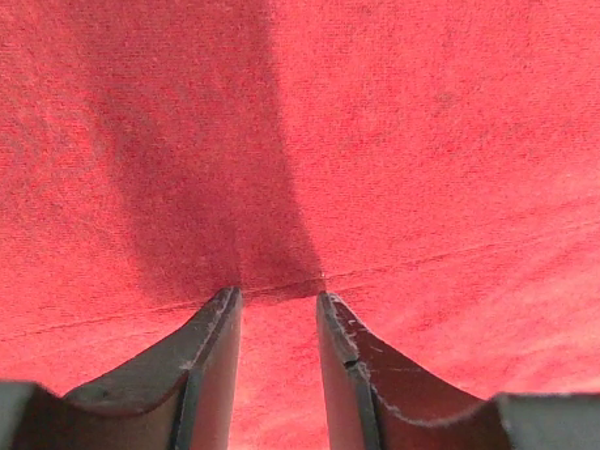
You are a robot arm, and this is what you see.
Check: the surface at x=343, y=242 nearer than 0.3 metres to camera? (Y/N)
Y
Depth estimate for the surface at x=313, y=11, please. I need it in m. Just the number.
0.111
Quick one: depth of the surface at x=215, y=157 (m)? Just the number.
0.127
